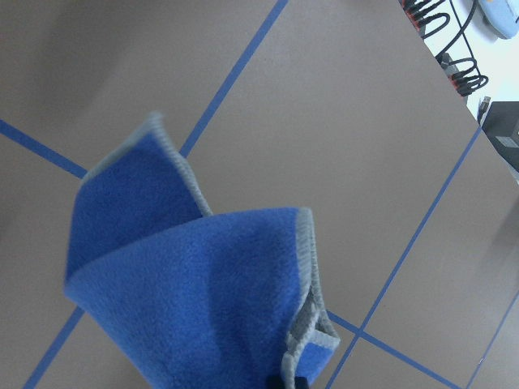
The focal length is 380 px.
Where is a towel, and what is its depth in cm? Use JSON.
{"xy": [208, 297], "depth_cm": 18.0}
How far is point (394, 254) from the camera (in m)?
0.614
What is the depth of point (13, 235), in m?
0.346
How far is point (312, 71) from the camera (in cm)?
46.6
